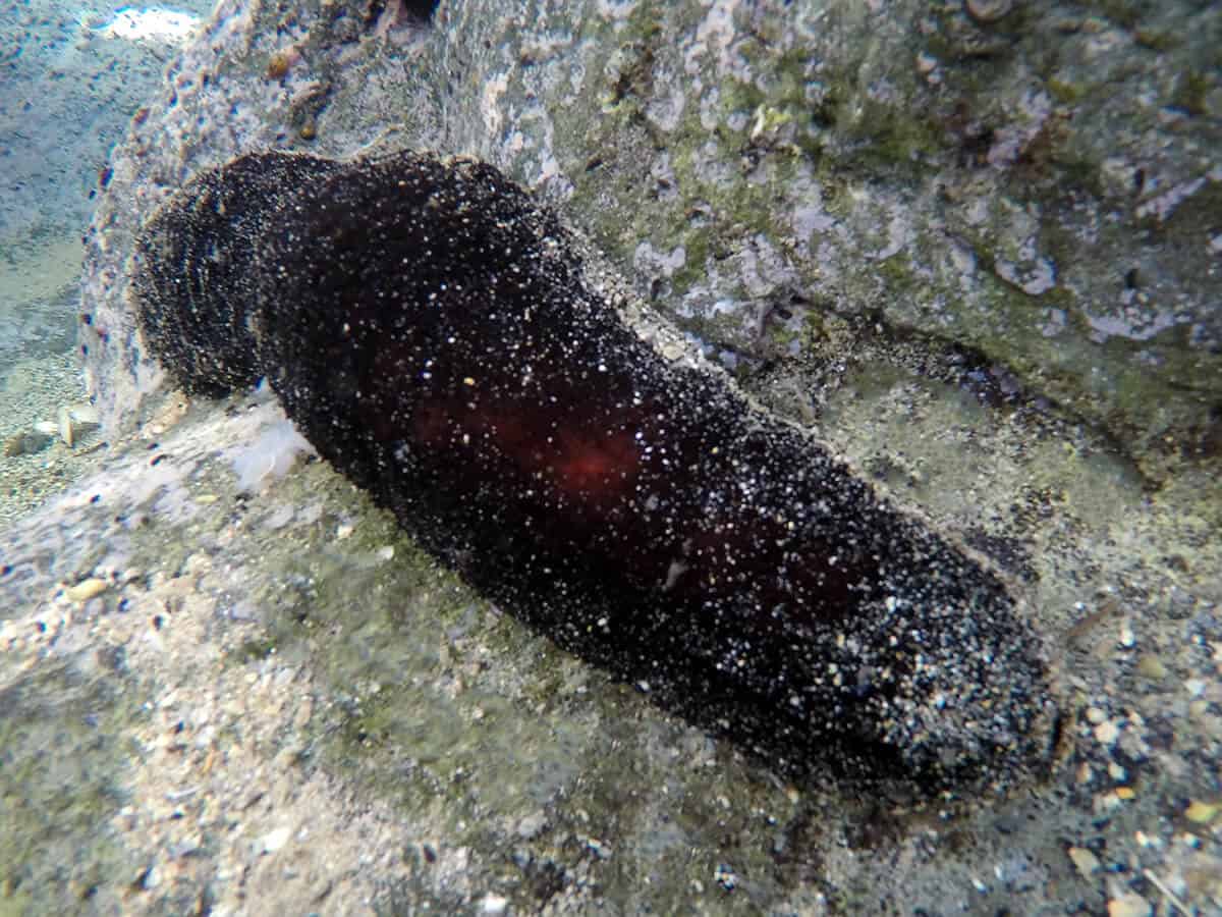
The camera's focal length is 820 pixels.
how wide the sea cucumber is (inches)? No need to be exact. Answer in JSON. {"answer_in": 2}
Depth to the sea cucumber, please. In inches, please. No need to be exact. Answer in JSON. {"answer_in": 6}
